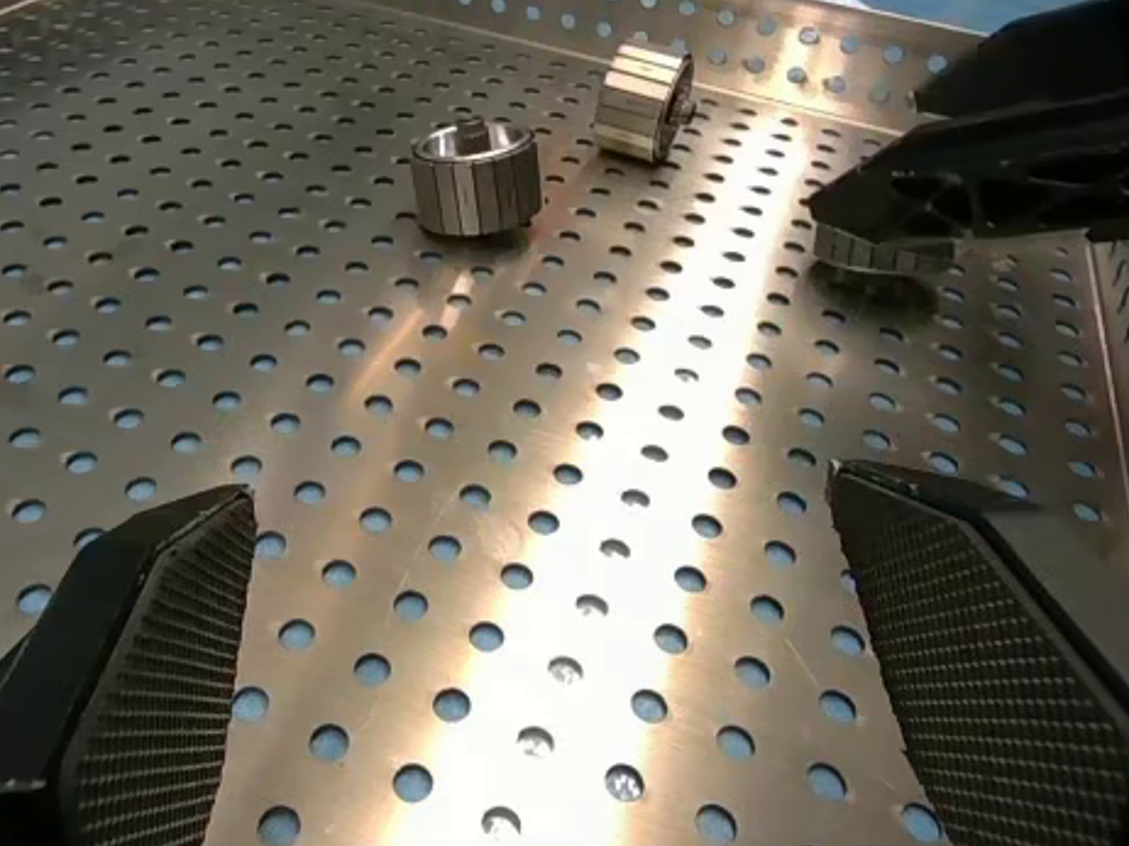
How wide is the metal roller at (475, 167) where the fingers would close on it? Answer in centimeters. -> The metal roller at (475, 167): about 3.6 cm.
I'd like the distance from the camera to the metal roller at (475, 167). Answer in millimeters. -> Its depth is about 263 mm.
